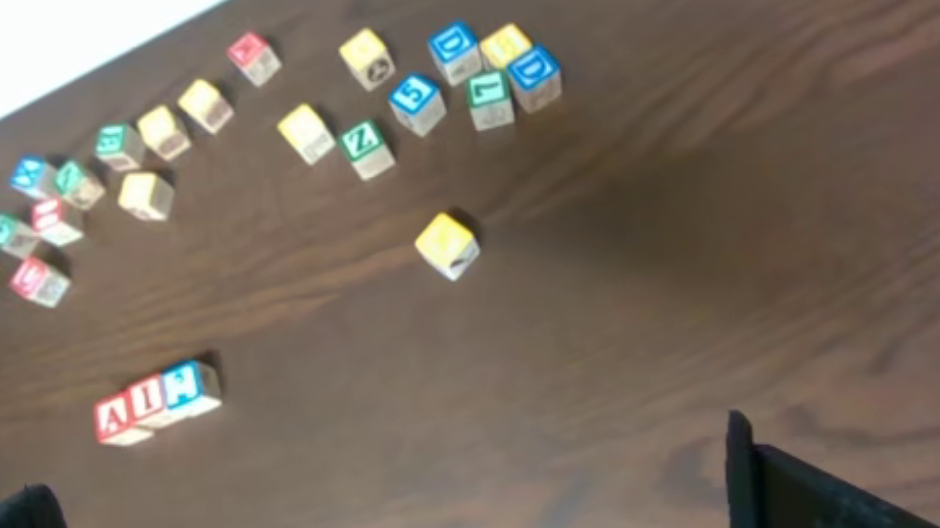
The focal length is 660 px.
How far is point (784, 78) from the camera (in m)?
0.46
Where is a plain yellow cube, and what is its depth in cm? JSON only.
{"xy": [508, 45], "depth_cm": 50.0}
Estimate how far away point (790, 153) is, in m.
0.44
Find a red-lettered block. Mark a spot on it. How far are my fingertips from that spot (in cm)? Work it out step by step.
Where the fingertips would meet: pixel (375, 522), depth ≈ 9.5 cm
Red-lettered block: pixel (113, 418), depth ≈ 49.0 cm
Forward = object depth − fingertip depth = 49.0 − 9.5 = 39.5 cm
Right of the fingertips ≈ -19.6 cm
Down from the fingertips ≈ 6.8 cm
Straight-line distance = √(forward² + right² + down²) = √(39.5² + (-19.6)² + 6.8²) = 44.6 cm
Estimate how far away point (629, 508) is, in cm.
39.3
